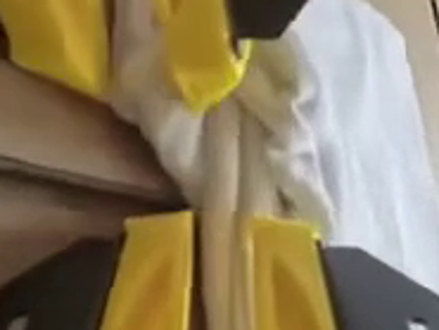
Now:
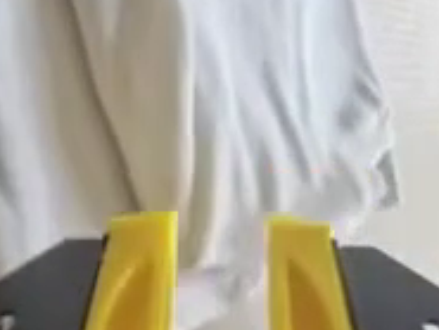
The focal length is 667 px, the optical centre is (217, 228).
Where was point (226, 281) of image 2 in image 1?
out of view
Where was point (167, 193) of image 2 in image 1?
out of view
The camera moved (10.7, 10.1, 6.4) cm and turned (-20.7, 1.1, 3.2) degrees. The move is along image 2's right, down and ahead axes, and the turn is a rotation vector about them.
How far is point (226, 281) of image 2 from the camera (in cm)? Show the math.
Same point in image 1: out of view, so can't triangulate
Estimated depth ~ 31.0 cm
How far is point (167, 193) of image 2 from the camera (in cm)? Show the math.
Same point in image 1: out of view, so can't triangulate
Estimated depth ~ 27.1 cm
